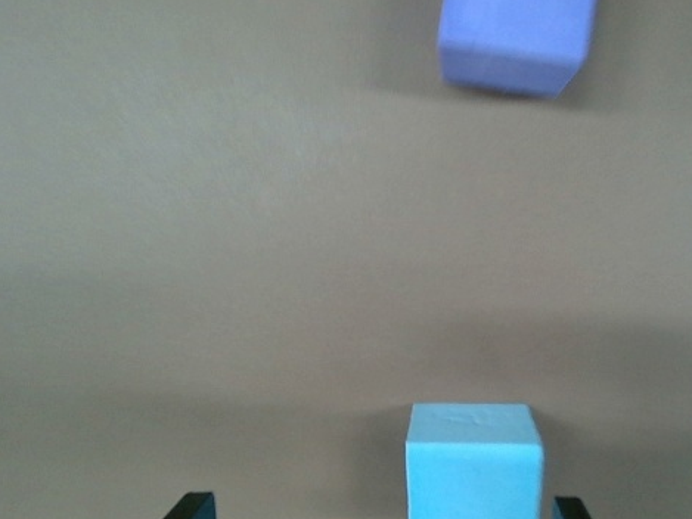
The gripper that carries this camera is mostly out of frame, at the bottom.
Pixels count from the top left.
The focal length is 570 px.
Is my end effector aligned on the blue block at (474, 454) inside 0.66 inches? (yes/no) No
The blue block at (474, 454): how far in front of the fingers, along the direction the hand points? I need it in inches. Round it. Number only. 3
